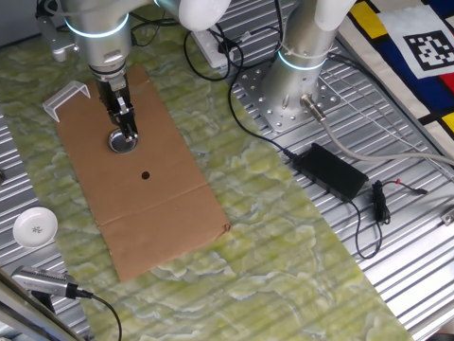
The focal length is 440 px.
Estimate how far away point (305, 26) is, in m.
0.98
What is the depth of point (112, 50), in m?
0.73
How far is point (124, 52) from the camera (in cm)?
75.2
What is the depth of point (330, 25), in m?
0.97
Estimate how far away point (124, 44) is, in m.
0.74
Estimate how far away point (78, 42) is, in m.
0.72
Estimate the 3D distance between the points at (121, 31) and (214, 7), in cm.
16.2
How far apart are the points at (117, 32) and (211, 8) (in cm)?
16.2
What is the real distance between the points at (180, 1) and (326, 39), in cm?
51.1
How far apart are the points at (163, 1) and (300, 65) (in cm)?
53.7
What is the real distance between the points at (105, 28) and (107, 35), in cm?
1.8
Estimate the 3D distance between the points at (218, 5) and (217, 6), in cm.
0.4
